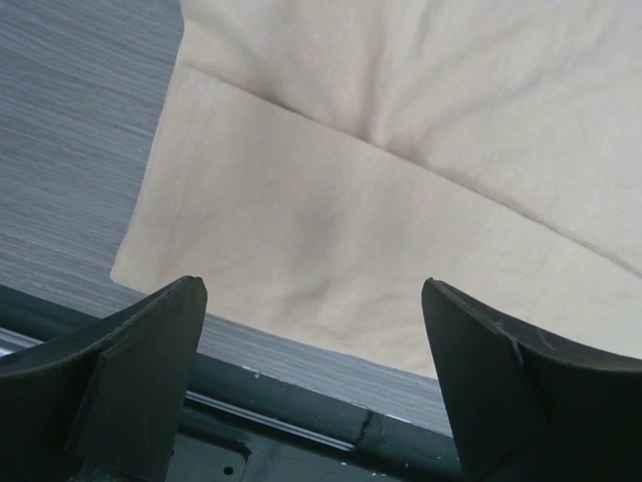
Q: which one is more distant the spot at <108, 289> or the spot at <530, 364>
A: spot at <108, 289>
Q: Estimate how far from the lens the spot at <381, 363> is. (Unit: m) Leave out the unit.
A: 0.251
Q: What's the distance from my viewpoint to the spot at <101, 210>, in m? Leave out the unit.
A: 0.232
Q: Tell me if the spot at <305, 456> is beyond 0.36 meters from the camera. Return a boolean.
A: false
